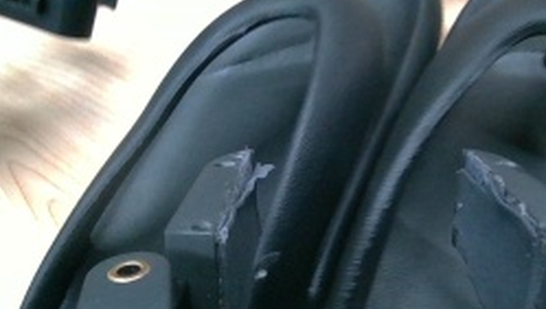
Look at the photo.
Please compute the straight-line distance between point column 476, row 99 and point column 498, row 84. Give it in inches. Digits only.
0.4
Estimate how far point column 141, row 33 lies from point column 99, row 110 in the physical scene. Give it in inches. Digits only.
2.2
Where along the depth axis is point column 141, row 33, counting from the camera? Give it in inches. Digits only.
11.5
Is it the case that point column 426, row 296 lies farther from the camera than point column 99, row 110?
Nope.
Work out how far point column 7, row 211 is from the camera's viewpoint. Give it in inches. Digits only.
9.9
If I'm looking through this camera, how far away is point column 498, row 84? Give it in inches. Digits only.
6.8
